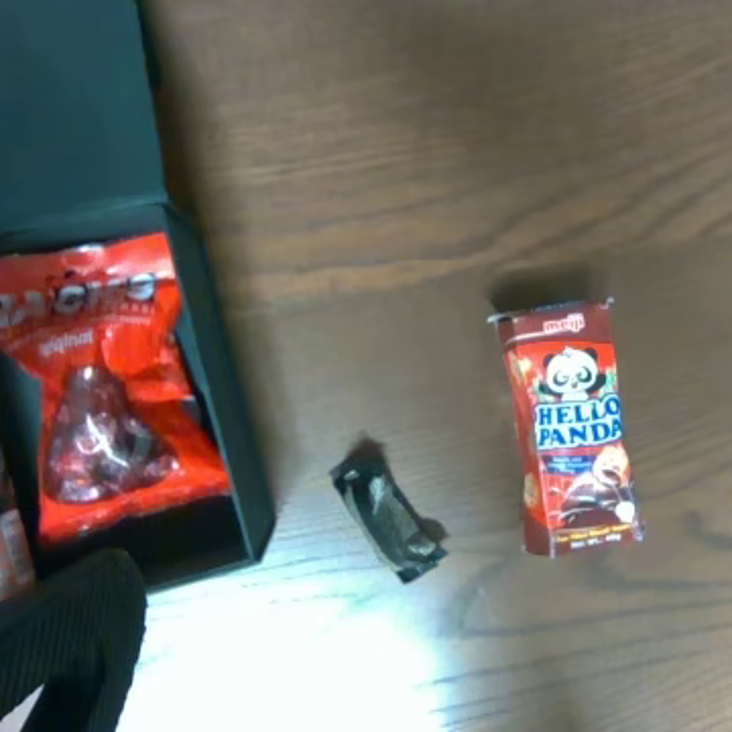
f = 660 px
* **the Hello Panda box @ 560,354 left or right of hand:** right
* **remaining stroke from the jaw tips to the Hello Panda box @ 560,354 (cm):** 27.2
